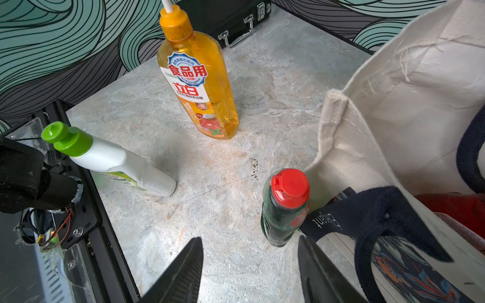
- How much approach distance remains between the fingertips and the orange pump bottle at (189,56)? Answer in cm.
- 17.3 cm
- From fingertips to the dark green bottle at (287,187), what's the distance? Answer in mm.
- 54 mm
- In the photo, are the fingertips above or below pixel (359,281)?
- Above
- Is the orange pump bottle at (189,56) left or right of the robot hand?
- Left
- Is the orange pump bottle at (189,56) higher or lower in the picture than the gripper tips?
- Higher
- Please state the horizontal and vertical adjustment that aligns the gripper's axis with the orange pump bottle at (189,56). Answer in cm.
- 7.3 cm to the left, then 9.1 cm up
